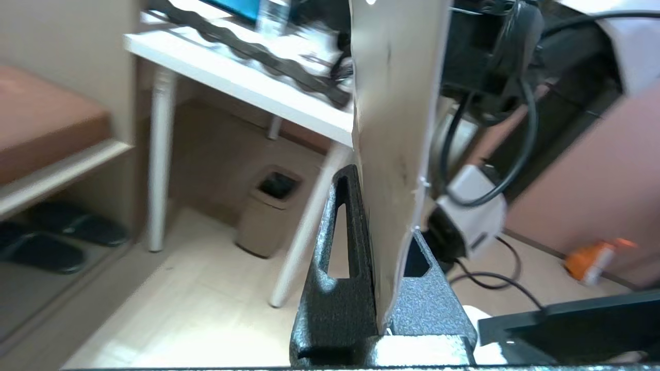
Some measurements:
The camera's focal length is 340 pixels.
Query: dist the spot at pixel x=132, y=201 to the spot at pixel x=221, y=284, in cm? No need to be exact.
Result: 39 centimeters.
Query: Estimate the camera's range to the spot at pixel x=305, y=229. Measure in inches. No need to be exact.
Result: 37 inches.
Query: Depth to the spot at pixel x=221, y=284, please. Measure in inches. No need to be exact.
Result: 45 inches.
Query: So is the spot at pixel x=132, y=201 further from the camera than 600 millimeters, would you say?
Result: Yes.
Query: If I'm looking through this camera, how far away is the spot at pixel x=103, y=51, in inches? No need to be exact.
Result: 30 inches.
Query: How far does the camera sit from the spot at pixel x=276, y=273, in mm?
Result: 1259 millimeters.
